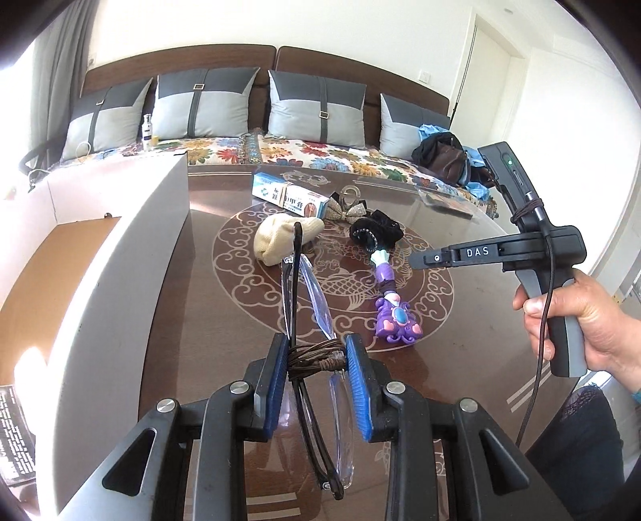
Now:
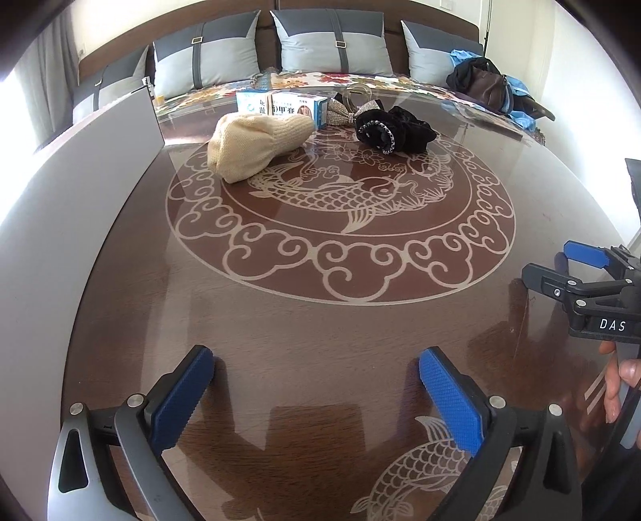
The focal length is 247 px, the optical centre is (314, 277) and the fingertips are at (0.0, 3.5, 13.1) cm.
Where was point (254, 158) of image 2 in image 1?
[287, 251]
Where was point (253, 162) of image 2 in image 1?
[286, 254]
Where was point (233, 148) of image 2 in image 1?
[279, 244]
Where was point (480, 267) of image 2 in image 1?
[426, 330]
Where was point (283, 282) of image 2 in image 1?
[319, 339]
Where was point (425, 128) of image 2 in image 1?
[397, 231]
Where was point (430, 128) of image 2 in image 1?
[400, 229]
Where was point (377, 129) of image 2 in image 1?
[366, 235]
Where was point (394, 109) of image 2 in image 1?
[375, 212]
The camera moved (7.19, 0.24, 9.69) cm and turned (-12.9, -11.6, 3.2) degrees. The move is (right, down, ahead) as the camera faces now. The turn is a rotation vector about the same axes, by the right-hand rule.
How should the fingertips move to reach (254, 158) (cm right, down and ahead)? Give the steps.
Same point in image 1: (287, 251)
Lens distortion: too large to triangulate
Estimated depth ~ 18.0 cm
Right of the camera ~ -4.9 cm
Down from the camera ~ -9.7 cm
From the fingertips = (right, down, depth) - fingertips = (-4.9, -9.7, 18.0) - (0.0, 3.5, 13.1) = (-4.9, -13.2, 4.9) cm
Between the fingers? no
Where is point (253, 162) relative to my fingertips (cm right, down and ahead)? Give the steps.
Same point in image 1: (286, 254)
Lens distortion: too large to triangulate
Estimated depth ~ 18.3 cm
Right of the camera ~ -5.0 cm
Down from the camera ~ -9.4 cm
From the fingertips = (right, down, depth) - fingertips = (-5.0, -9.4, 18.3) - (0.0, 3.5, 13.1) = (-5.0, -12.9, 5.2) cm
Between the fingers? no
